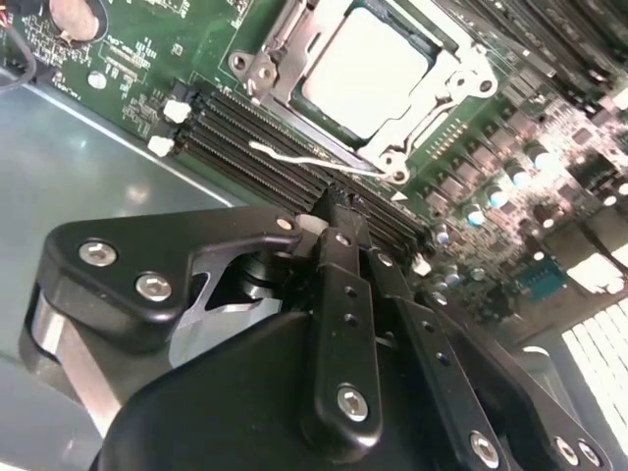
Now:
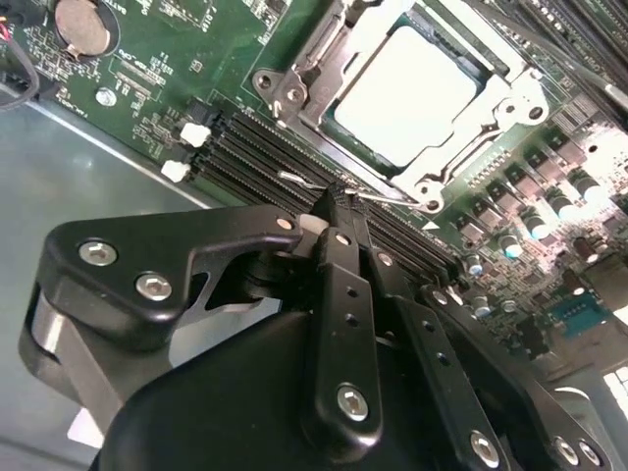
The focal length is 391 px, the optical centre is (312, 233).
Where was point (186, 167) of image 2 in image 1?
[170, 142]
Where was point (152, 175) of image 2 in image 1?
[142, 152]
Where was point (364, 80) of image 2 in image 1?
[327, 58]
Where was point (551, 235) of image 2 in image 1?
[511, 202]
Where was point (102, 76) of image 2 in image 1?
[93, 60]
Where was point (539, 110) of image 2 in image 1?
[488, 83]
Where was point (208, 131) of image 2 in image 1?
[189, 108]
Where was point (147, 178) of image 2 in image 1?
[136, 154]
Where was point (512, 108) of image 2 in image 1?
[462, 81]
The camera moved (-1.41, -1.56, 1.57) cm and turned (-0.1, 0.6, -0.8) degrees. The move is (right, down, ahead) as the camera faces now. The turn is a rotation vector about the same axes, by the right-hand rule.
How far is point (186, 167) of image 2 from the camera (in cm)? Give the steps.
In image 1: (170, 142)
Lens distortion: small
With the camera's turn undone = (170, 142) rotated by (0.1, -0.6, 0.8) degrees = (167, 139)
Shift in y = 139 − 167 = -28 px
Pixels from centre = 139 − 233 = -94 px
Depth = (focal length × move down − pixels from centre × move ahead) / shift = (391 × (-1.56) − (-94) × 1.57) / (-28) = (-609.96 − (-147.58)) / (-28) = -462.38 / (-28) = 16.5 cm
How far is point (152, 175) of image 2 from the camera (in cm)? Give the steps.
In image 1: (142, 152)
Lens distortion: small
With the camera's turn undone = (142, 152) rotated by (0.1, -0.6, 0.8) degrees = (138, 149)
Shift in y = 149 − 175 = -26 px
Pixels from centre = 149 − 233 = -84 px
Depth = (focal length × move down − pixels from centre × move ahead) / shift = (391 × (-1.56) − (-84) × 1.57) / (-26) = (-609.96 − (-131.88)) / (-26) = -478.08 / (-26) = 18.4 cm
